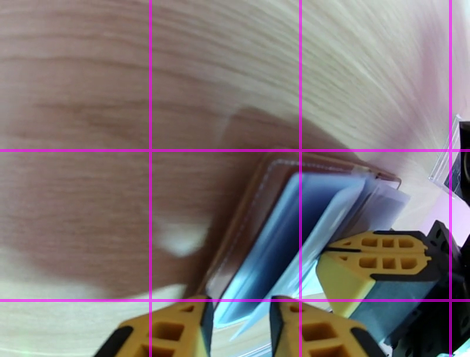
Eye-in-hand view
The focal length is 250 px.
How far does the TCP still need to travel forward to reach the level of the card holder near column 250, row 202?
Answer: 0.014 metres
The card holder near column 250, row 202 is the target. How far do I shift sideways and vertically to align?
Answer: Right 0.002 metres; up 0.040 metres
